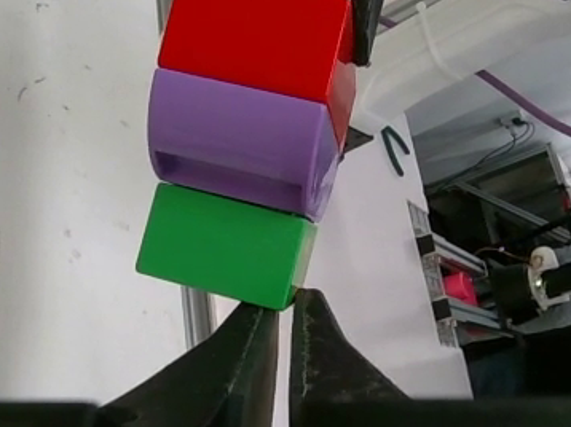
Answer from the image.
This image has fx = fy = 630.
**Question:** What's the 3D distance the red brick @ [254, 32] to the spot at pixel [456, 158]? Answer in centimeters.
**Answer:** Around 304.8 cm.

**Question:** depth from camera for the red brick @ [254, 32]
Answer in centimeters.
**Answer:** Depth: 11.1 cm.

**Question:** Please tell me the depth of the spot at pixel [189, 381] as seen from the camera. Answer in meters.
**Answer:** Somewhere near 0.088 m.

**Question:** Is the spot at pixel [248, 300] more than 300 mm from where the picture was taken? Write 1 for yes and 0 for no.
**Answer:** 0

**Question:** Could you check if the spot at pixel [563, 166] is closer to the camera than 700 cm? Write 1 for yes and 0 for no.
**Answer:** 1

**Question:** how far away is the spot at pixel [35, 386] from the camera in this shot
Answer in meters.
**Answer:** Depth: 0.373 m.

